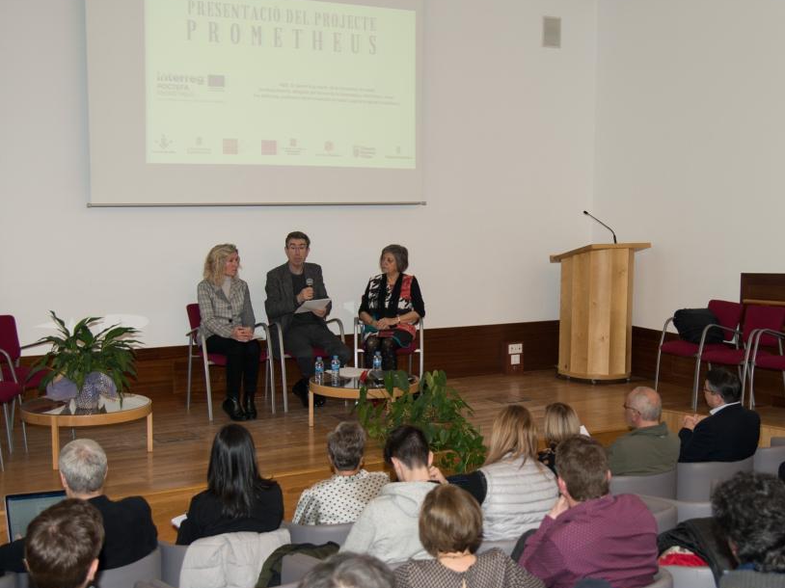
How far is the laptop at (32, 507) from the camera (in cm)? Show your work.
Edges: (4, 497), (66, 497)
Physical span: about 22.0 cm
Span in pixels = 66 - 4 = 62 px
Focal length: about 1020 px
Depth = focal length * physical span / span in pixels = 1020 * 22.0 / 62 = 361.9 cm
